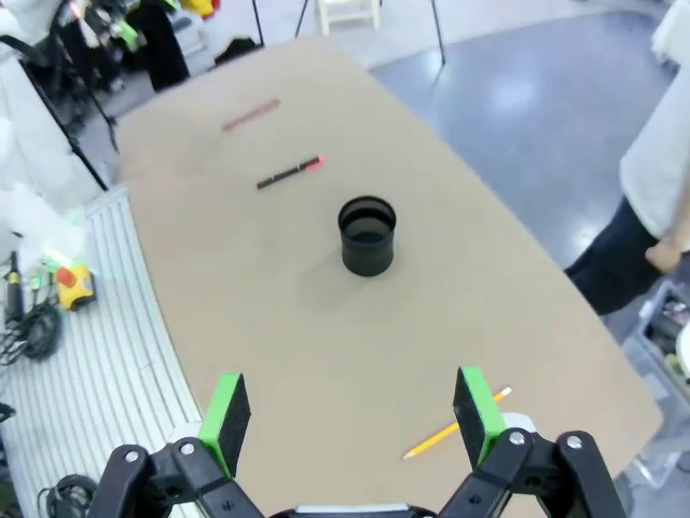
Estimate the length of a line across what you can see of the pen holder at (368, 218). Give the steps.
True span ≈ 12.2 cm
Edges: (367, 195), (367, 275)
Span in pixels = 275 - 195 = 80 px
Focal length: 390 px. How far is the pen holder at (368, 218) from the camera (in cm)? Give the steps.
Depth = focal length · true span / span in pixels = 390 · 12.2 / 80 = 59.5 cm
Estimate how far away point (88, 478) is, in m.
0.587
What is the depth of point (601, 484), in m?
0.070
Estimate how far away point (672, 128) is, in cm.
59.5
